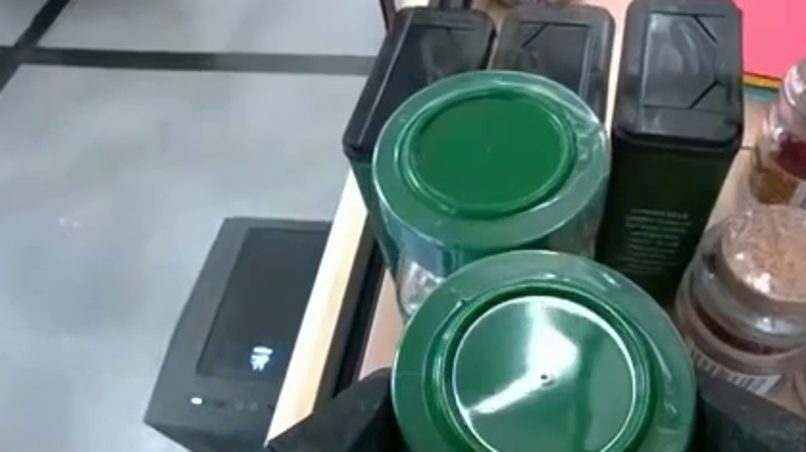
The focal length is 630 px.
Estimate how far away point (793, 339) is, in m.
0.157
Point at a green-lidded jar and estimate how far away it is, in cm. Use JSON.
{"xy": [489, 162], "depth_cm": 12.4}
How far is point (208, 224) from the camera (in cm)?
134.4
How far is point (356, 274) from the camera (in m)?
0.257
